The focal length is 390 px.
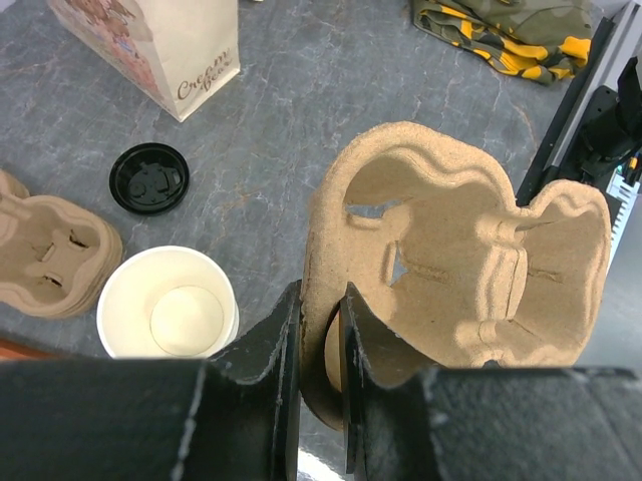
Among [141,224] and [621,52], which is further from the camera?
[621,52]

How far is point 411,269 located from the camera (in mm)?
188

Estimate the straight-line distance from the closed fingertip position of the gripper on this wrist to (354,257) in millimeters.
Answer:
32

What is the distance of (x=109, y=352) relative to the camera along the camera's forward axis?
246 millimetres

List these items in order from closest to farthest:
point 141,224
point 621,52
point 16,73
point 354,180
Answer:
point 354,180 → point 141,224 → point 16,73 → point 621,52

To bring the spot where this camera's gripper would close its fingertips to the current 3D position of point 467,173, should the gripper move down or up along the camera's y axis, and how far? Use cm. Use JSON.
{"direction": "up", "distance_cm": 4.4}

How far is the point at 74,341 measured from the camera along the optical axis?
415mm

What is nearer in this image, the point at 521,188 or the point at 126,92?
the point at 126,92

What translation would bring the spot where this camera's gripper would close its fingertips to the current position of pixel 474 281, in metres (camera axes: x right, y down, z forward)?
(0.065, -0.002, 0.017)

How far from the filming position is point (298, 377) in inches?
4.14

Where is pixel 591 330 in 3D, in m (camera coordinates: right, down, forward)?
(0.156, 0.052, 0.230)

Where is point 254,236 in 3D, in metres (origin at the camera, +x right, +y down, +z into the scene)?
(-0.087, -0.006, 0.472)

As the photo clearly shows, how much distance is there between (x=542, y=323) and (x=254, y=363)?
0.216 m

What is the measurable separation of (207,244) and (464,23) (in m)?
0.501

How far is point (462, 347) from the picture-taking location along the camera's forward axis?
172 millimetres

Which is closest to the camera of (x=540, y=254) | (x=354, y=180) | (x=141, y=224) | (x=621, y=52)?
(x=354, y=180)

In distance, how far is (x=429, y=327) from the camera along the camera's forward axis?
0.180 metres

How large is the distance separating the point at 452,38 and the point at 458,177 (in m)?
0.547

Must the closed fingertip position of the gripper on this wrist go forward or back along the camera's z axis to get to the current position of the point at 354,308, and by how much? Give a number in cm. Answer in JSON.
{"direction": "back", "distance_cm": 3.6}

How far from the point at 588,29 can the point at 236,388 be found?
75.8cm

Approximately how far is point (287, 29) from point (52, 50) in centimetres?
30.9

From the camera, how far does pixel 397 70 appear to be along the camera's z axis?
567mm

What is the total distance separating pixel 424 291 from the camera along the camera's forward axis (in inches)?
7.24

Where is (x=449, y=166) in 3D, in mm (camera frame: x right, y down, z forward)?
(43, -27, 139)

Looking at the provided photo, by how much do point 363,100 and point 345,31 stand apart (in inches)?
4.67

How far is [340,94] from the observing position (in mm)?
542

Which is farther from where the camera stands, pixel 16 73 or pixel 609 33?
pixel 609 33
